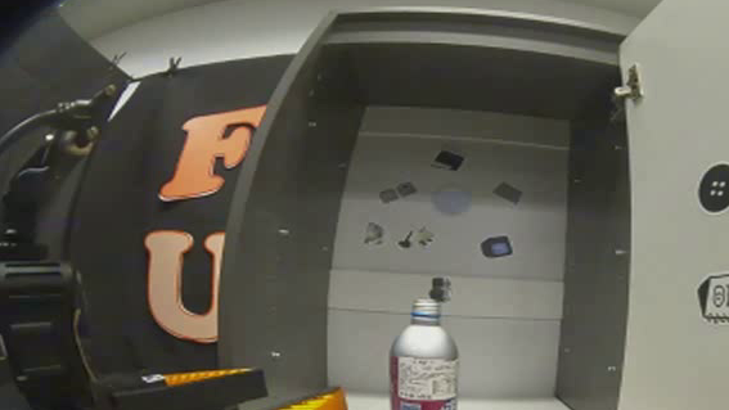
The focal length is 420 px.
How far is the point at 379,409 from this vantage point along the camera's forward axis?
1.761 ft

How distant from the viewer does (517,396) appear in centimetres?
58.0

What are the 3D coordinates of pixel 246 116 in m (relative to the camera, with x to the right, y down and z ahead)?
(-0.330, -0.269, 1.046)

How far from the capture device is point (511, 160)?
700mm

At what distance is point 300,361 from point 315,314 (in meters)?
0.094

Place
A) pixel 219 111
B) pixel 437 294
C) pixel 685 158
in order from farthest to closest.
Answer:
pixel 219 111
pixel 437 294
pixel 685 158

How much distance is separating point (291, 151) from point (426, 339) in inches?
10.87

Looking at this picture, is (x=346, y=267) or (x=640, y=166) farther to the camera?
(x=346, y=267)

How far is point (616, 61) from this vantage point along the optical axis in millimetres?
434

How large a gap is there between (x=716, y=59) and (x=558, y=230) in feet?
1.619

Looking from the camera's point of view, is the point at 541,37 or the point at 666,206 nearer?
the point at 666,206

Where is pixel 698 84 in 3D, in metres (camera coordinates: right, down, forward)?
(0.237, -0.122, 0.224)

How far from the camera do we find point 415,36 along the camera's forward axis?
49.7cm

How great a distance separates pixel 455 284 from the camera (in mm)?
653

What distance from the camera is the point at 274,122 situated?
1.341ft

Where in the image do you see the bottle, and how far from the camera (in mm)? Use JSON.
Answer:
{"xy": [424, 378], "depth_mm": 353}

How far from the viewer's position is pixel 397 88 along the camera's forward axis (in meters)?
0.656

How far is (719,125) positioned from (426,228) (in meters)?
0.522
